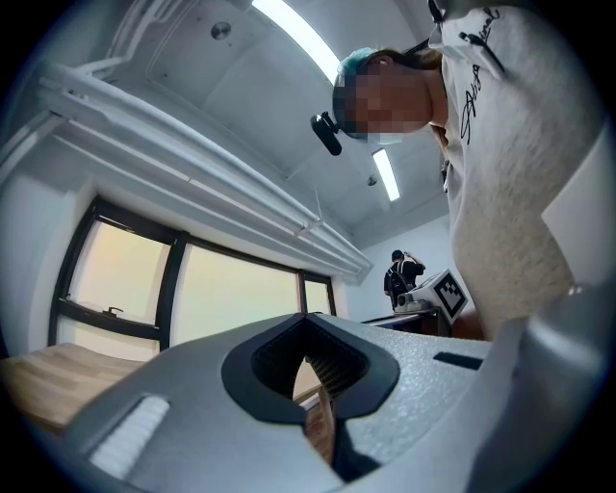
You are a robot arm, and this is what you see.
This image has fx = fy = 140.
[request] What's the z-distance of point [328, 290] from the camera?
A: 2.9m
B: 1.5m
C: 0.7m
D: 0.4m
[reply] A
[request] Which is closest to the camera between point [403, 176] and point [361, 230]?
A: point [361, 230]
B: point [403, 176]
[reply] B
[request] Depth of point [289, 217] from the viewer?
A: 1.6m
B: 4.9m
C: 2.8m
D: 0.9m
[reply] A
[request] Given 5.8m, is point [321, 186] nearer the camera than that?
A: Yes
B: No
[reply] A
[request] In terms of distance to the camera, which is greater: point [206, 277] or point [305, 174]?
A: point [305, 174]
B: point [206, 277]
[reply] A
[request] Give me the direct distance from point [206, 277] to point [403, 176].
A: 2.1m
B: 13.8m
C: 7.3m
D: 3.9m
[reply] D
